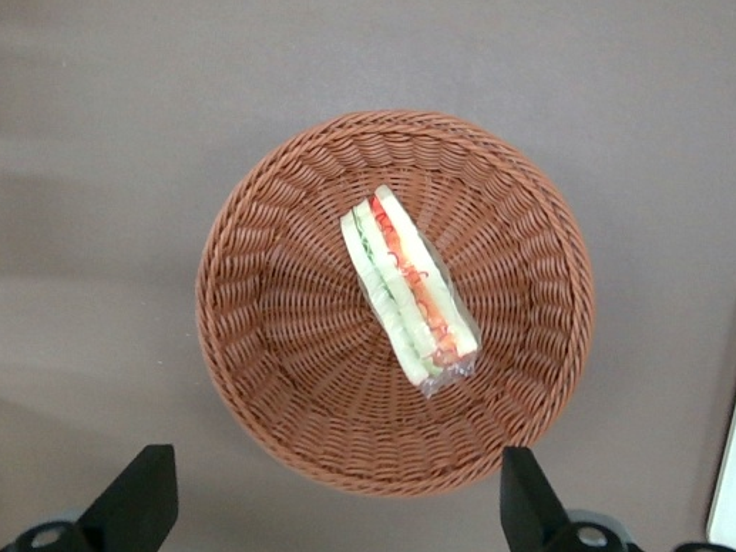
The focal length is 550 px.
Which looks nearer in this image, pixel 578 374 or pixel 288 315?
pixel 578 374

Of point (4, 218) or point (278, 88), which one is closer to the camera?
point (278, 88)

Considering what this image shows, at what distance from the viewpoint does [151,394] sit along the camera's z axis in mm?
487

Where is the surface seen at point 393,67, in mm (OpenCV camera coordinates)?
(20, -162, 429)

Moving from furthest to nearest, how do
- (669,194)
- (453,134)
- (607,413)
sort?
(607,413), (669,194), (453,134)

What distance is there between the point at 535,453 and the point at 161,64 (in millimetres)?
447

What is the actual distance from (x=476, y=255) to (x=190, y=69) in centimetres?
26.9

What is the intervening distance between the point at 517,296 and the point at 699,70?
223mm

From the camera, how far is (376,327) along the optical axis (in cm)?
44.5

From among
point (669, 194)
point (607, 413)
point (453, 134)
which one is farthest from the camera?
point (607, 413)

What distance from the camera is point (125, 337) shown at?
48.0cm

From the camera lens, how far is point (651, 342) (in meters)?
0.453

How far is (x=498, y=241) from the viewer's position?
0.432 metres

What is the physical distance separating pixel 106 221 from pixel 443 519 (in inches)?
15.33

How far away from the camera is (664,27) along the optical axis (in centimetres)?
41.2

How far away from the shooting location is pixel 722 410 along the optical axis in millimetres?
459

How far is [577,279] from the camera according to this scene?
38.7cm

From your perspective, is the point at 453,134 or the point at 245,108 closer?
the point at 453,134

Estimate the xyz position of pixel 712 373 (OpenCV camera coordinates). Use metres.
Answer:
(0.290, 0.082, 0.454)

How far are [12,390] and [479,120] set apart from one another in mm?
464

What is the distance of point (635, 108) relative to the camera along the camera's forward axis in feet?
1.387

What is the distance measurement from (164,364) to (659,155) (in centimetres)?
44.5

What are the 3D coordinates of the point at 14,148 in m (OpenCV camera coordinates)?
(-0.289, -0.104, 0.458)
